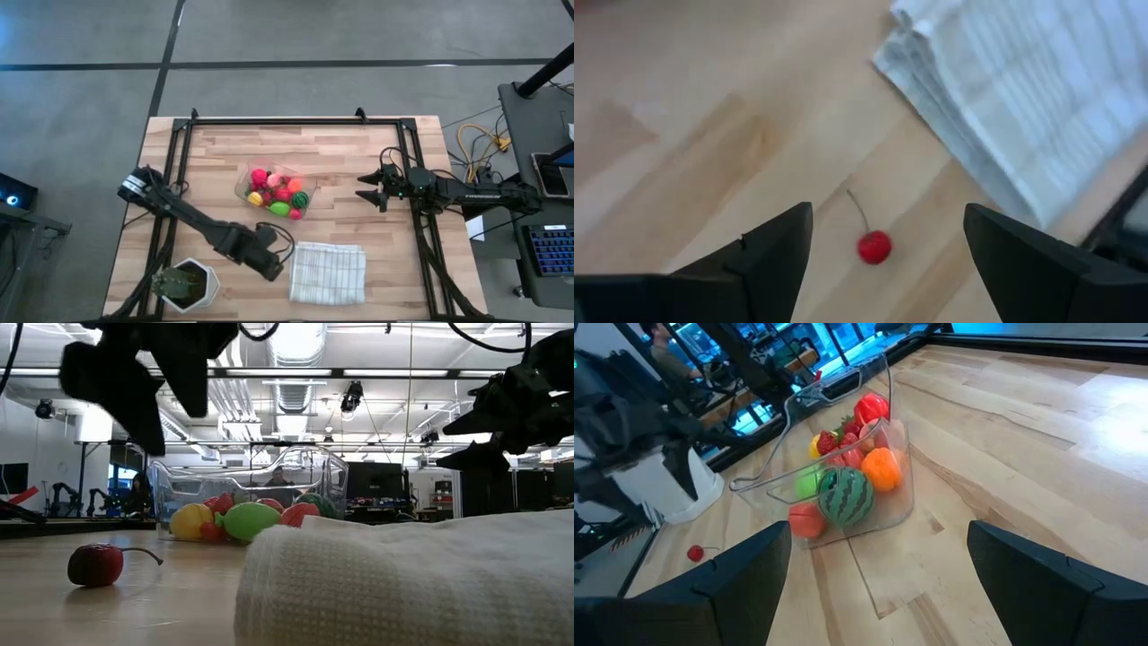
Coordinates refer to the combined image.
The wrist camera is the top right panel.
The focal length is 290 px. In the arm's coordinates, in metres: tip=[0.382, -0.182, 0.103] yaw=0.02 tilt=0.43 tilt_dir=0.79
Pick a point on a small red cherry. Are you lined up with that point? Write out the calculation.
Small red cherry: pixel (874, 247)
Where the gripper would land: (837, 185)
Gap right in the image ~ 0.026 m
Gap up in the image ~ -0.045 m
Image right, in the arm's axes = (cos(yaw), sin(yaw)) = (cos(0.02), sin(0.02)) = (1.000, 0.020)
Image up, in the arm's axes = (-sin(yaw), cos(yaw)) = (-0.020, 1.000)
Move = gap right * image right + gap up * image up = 0.026 * (1.000, 0.020) + (-0.045) * (-0.020, 1.000) = (0.027, -0.044) m
Target = tip + move = (0.382, -0.182) + (0.027, -0.044) = (0.409, -0.226) m
Distance to move = sqrt(0.027**2 + (-0.044)**2) = 0.052 m
Lined up (within 0.02 m)? 0.052 >= 0.02, so no
